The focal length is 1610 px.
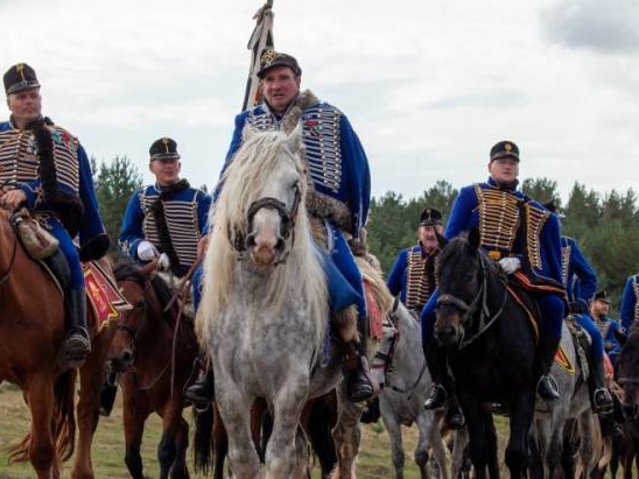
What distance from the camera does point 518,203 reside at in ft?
52.3

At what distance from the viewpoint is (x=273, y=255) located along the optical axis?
1030 centimetres

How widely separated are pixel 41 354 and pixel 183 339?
11.8ft

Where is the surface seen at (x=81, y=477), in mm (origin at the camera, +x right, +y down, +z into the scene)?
(-1883, 1878, 12741)

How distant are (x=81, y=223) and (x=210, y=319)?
7.19 feet

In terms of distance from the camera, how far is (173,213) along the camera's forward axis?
1603cm

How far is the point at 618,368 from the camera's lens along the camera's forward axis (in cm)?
2032

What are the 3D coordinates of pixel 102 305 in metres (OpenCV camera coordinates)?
(-1.76, 0.54, 13.10)

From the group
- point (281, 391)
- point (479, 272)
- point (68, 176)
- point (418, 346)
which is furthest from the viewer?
point (418, 346)

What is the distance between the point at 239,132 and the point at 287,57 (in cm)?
66

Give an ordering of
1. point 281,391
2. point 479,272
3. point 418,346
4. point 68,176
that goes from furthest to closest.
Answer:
1. point 418,346
2. point 479,272
3. point 68,176
4. point 281,391

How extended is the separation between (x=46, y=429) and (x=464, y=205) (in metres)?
5.73

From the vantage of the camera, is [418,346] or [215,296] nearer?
[215,296]

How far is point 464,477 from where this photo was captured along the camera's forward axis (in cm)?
2233

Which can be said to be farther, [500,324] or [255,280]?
[500,324]

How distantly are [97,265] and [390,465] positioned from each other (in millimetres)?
20501

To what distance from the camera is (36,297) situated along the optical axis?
1151cm

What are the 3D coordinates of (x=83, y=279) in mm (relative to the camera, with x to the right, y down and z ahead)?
(-1769, 298, 12146)

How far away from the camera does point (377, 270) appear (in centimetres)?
1490

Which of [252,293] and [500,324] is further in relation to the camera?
[500,324]

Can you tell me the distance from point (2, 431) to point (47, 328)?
17916 mm

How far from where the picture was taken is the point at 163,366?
14.9 m

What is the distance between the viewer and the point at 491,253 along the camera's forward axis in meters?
15.9
